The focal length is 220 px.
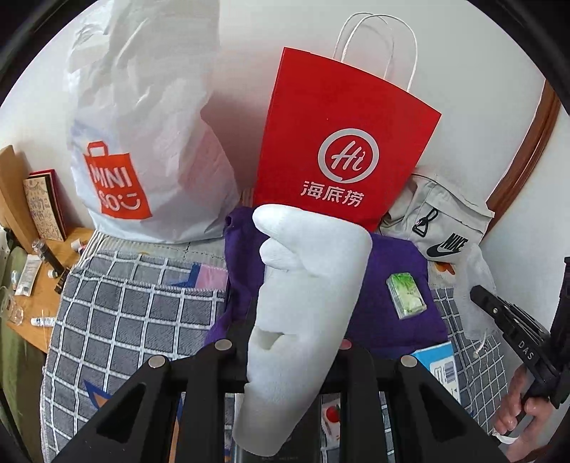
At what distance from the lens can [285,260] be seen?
3.63 inches

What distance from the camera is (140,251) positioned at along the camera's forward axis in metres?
0.271

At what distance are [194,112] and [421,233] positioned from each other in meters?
0.413

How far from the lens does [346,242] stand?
0.258 ft

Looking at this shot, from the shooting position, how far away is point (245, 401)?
6.1cm

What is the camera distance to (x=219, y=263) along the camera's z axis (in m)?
0.301

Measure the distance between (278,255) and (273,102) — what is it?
0.204m

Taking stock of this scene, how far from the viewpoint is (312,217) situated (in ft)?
0.294

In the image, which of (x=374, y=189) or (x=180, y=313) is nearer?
(x=180, y=313)

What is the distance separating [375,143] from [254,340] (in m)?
0.275

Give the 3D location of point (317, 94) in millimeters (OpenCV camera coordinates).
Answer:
(40, -171, 200)

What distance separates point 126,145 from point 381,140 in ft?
0.948

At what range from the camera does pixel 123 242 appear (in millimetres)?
270

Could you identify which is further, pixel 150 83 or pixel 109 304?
pixel 109 304

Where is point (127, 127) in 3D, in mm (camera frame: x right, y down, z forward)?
(-132, -103, 132)

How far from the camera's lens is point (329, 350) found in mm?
65

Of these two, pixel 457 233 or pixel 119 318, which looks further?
pixel 457 233
